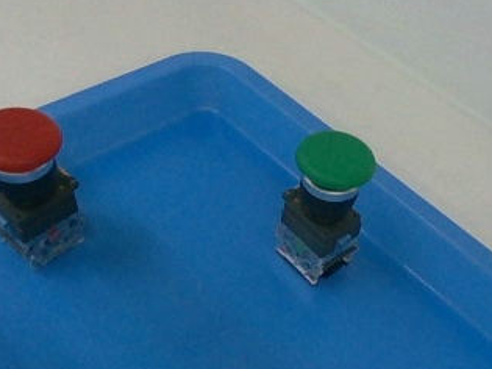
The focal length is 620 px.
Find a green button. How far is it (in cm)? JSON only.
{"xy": [336, 161], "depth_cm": 29.2}
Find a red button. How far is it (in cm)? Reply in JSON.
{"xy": [13, 141], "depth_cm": 26.8}
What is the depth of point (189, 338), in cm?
30.8
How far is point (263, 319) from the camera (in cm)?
32.1
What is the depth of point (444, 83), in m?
0.487
